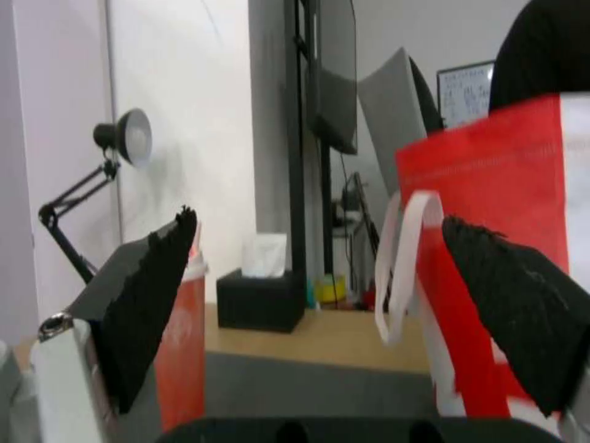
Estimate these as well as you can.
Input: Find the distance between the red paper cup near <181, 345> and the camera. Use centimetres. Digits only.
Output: 38.8
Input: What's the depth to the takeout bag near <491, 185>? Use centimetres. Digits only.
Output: 21.9
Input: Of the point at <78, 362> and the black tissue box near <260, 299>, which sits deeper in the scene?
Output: black tissue box near <260, 299>
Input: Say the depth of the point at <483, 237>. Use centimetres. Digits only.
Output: 10.0
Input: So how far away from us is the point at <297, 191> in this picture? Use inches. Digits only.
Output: 38.7
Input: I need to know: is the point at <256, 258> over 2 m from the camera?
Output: No.
